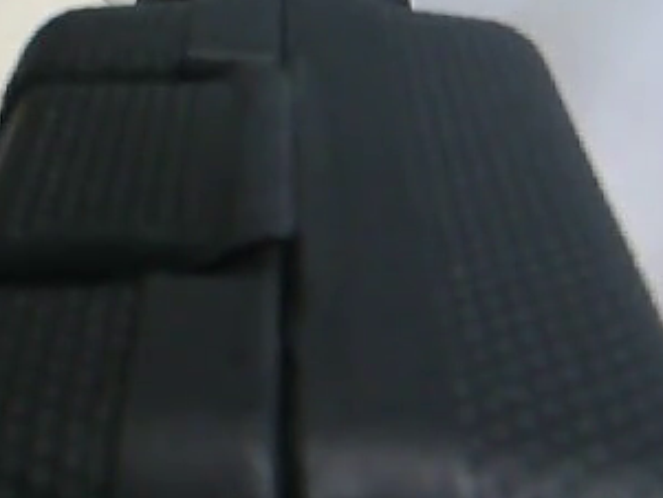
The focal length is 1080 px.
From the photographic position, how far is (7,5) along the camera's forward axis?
1.772 feet

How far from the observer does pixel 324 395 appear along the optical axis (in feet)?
0.188

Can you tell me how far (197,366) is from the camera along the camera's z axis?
0.057m

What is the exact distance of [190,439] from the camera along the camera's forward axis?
56 millimetres

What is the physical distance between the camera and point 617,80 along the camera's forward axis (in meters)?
0.495

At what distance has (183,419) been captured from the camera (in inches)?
2.22

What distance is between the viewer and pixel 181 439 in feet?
0.182

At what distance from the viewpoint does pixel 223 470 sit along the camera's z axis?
0.055 m

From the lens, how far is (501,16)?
1.668 feet
